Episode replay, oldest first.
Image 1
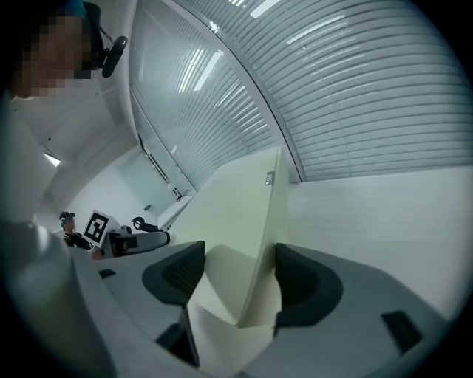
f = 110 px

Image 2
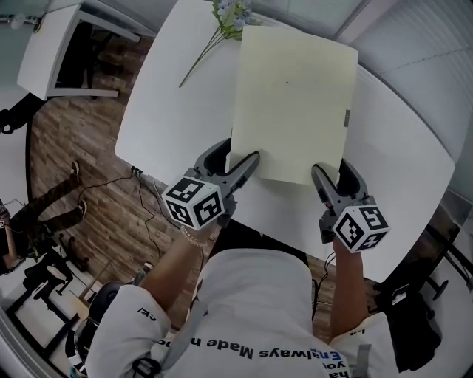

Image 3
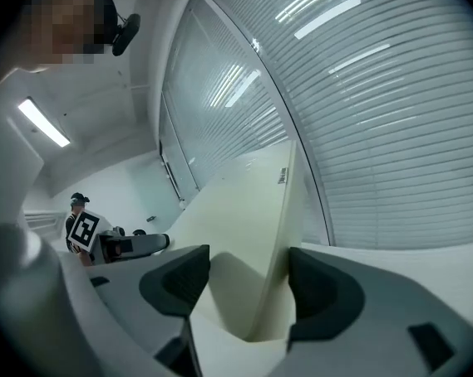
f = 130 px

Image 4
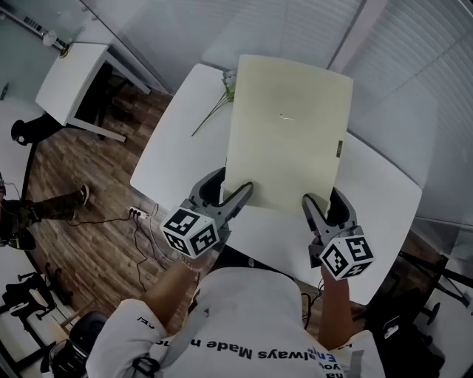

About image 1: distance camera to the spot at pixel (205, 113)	45 cm
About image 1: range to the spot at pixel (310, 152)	30 cm
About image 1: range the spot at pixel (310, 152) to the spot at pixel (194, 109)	55 cm
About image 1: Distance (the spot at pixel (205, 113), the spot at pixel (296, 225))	55 cm
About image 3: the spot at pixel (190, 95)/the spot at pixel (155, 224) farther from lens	The spot at pixel (155, 224)
